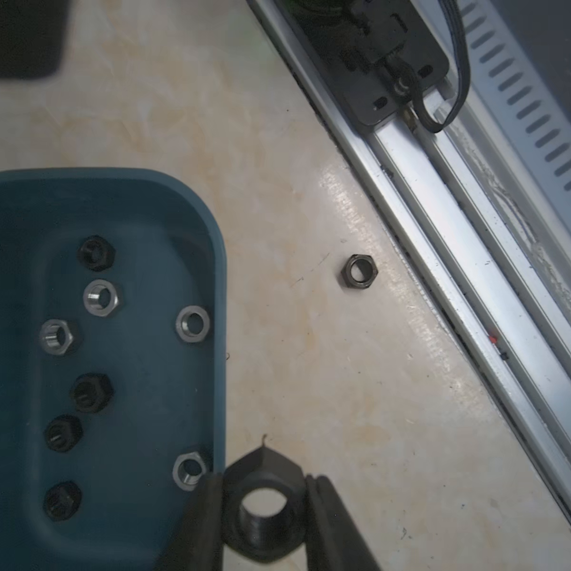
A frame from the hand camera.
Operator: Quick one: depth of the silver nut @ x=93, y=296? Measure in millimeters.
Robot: 224 mm
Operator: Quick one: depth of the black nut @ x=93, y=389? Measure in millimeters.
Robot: 223 mm
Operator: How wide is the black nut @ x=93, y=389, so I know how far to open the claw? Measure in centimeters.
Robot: 2.9 cm
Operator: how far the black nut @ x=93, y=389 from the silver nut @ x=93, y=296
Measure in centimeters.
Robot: 6.1 cm
